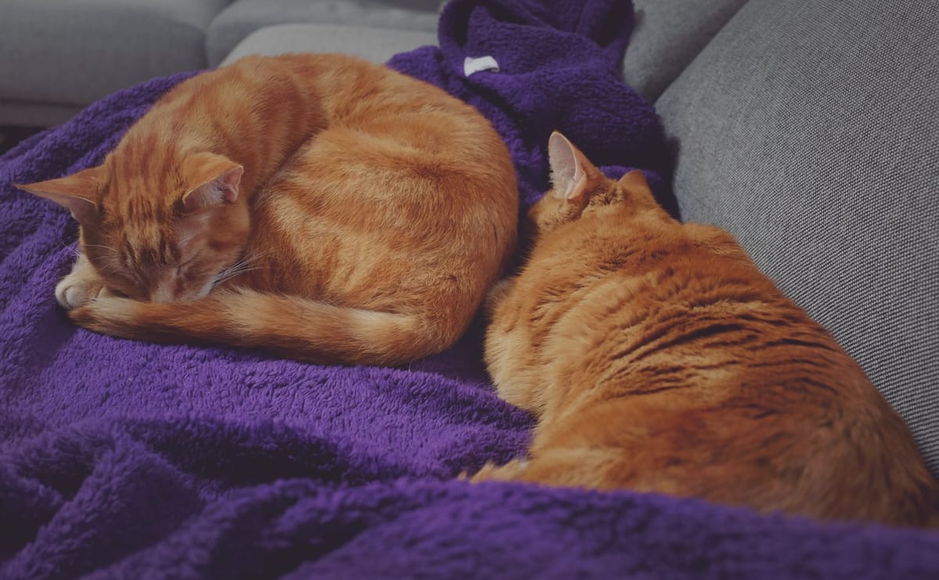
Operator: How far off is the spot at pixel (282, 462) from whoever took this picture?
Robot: 454 mm.
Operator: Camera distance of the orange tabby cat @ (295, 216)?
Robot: 606 mm.
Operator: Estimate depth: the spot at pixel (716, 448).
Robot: 406 mm.
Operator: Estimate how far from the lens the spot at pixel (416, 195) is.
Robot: 594 mm.
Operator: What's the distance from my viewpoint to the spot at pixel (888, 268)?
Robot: 490 mm.
